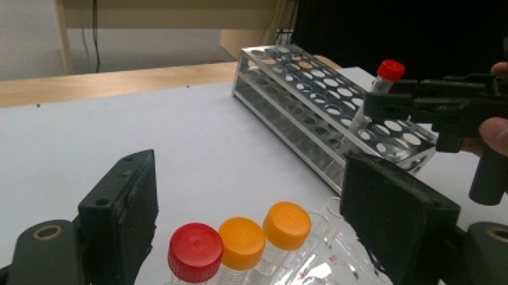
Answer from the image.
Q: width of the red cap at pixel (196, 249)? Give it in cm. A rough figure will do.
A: 2cm
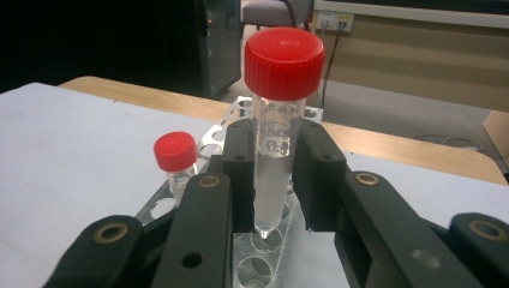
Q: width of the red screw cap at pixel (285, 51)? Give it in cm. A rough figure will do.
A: 2cm
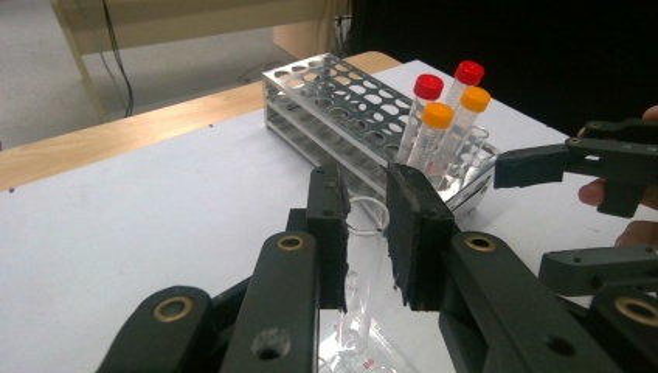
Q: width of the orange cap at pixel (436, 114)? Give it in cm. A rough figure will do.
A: 2cm
